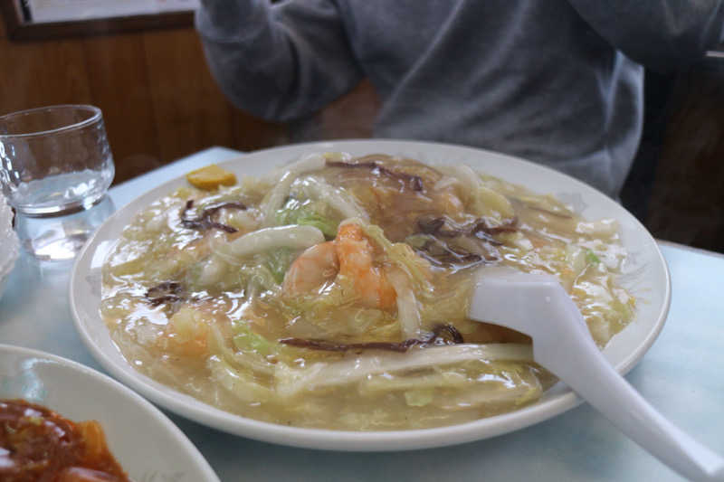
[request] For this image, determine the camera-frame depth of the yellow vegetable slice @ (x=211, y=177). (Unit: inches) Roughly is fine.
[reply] about 17 inches
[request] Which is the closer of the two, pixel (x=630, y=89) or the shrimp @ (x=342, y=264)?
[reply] the shrimp @ (x=342, y=264)
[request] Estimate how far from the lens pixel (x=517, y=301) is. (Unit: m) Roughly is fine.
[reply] about 0.26 metres
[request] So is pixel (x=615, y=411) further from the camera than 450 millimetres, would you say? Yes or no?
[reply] no
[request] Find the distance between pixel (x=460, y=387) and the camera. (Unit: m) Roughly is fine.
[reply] about 0.26 metres
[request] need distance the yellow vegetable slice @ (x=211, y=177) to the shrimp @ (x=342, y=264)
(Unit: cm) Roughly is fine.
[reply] about 17 centimetres
